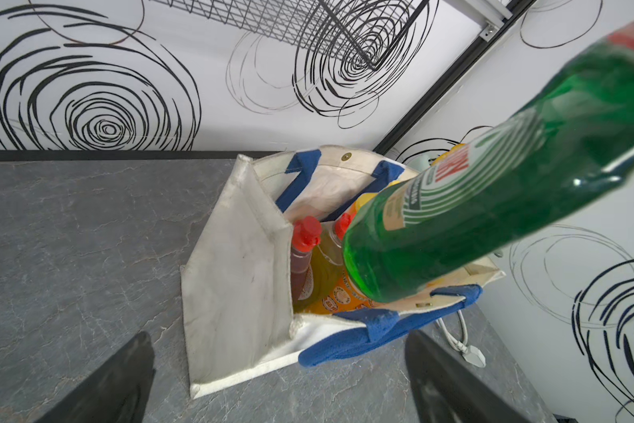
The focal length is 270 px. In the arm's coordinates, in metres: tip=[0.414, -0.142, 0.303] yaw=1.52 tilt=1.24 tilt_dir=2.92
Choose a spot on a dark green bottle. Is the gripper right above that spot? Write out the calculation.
Dark green bottle: pixel (570, 146)
Going straight down, the gripper lands at: (160, 411)
Gap right in the picture ≈ 0.077 m
Gap up in the picture ≈ 0.049 m
Picture right, in the arm's axes = (cos(yaw), sin(yaw)) = (cos(1.52), sin(1.52)) = (0.051, 0.999)
Picture up, in the arm's axes = (-sin(yaw), cos(yaw)) = (-0.999, 0.051)
Move = gap right × picture right + gap up × picture up = 0.077 × (0.051, 0.999) + 0.049 × (-0.999, 0.051) = (-0.045, 0.079) m
Goal = tip + move = (0.414, -0.142) + (-0.045, 0.079) = (0.369, -0.063) m
Distance to move = √((-0.045)² + 0.079²) = 0.091 m
Lined up (within 0.02 m)? 0.091 ≥ 0.02, so no
